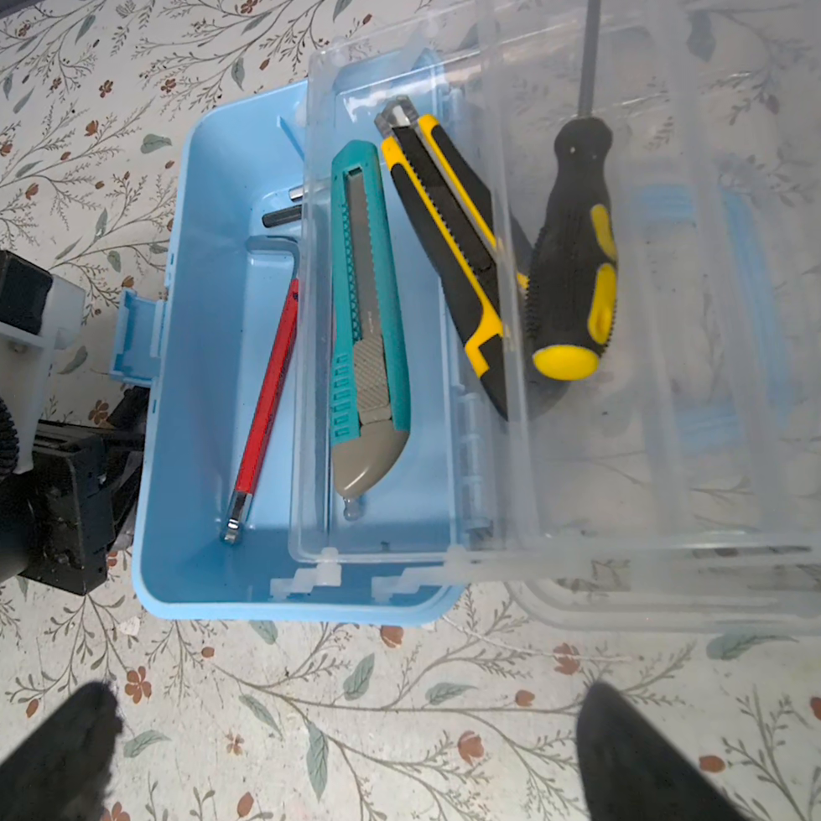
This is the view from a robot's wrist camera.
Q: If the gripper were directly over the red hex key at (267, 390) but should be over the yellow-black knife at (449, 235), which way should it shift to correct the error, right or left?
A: right
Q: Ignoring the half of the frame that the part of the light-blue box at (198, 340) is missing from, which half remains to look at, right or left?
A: left
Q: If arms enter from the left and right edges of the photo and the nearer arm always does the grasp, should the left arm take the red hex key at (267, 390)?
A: yes
